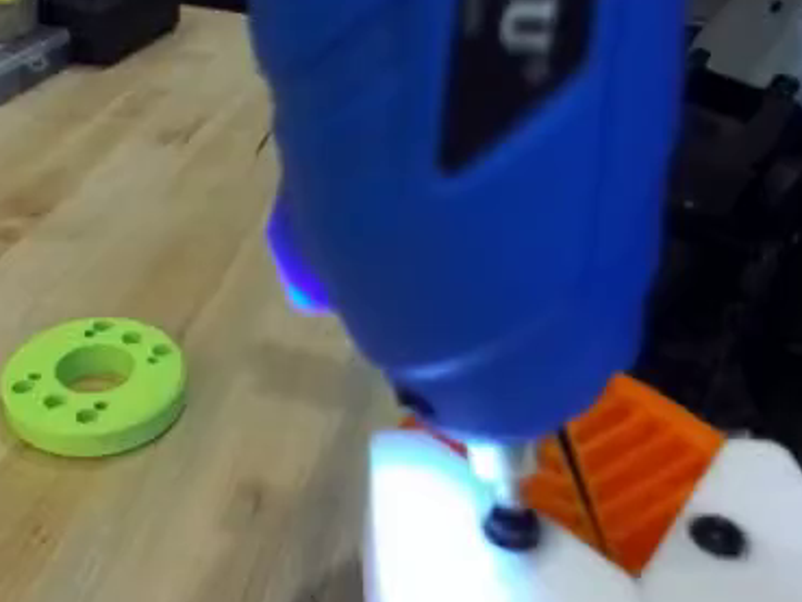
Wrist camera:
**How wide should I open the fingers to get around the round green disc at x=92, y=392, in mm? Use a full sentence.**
The round green disc at x=92, y=392 measures 85 mm across.

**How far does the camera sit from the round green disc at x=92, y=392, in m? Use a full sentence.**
The distance between the lens and the round green disc at x=92, y=392 is 0.400 m.

